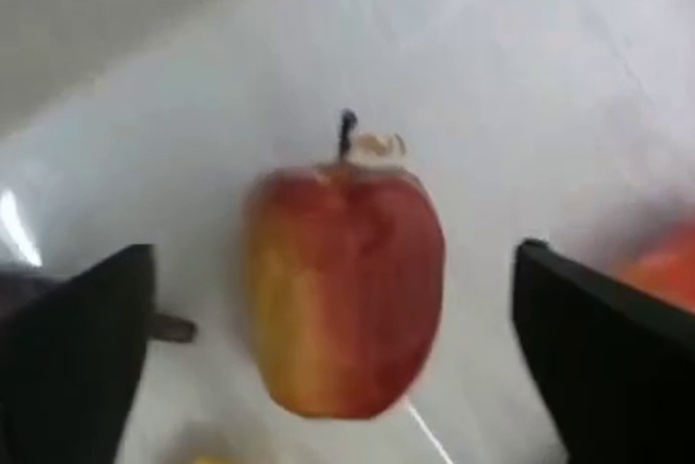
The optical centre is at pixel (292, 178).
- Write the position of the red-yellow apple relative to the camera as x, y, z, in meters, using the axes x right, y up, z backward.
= (0.016, -0.032, -0.179)
